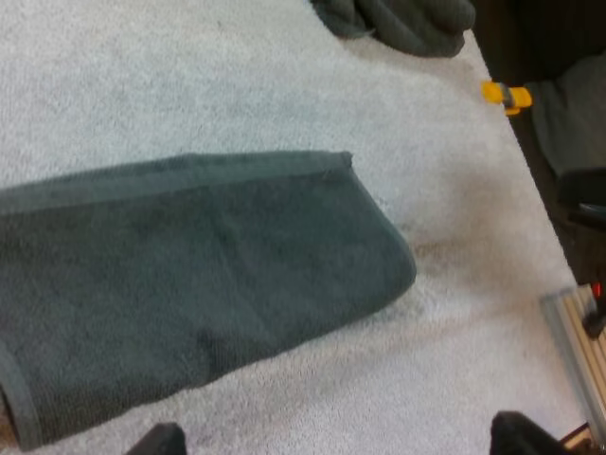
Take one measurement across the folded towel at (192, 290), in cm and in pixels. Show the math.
Physical span ≈ 13.8 cm
Endpoints: (145, 162), (224, 374)
Span in pixels = √((224 - 145)² + (374 - 162)²) = 226 px
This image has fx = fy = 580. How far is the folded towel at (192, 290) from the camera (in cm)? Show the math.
Depth = focal length · physical span / span in pixels = 580 · 13.8 / 226 = 35.4 cm
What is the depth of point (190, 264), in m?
0.339
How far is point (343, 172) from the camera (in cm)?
45.4
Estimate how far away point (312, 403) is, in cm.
37.2
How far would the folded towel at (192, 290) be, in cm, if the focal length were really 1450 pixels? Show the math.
Depth = focal length · physical span / span in pixels = 1450 · 13.8 / 226 = 88.5 cm
